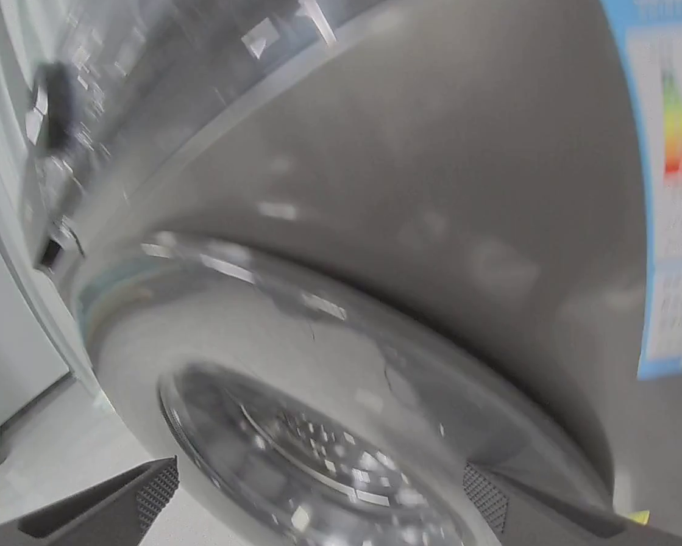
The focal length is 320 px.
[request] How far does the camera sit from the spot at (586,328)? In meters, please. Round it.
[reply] 0.07 metres
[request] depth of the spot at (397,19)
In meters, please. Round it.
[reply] 0.06 metres
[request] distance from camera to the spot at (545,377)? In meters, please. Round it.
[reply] 0.08 metres
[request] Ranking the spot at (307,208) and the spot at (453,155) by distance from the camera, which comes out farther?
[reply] The spot at (307,208)
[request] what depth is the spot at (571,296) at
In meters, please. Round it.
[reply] 0.07 metres
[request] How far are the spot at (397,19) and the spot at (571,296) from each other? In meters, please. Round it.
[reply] 0.08 metres
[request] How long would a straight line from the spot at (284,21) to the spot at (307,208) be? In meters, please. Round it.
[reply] 0.05 metres
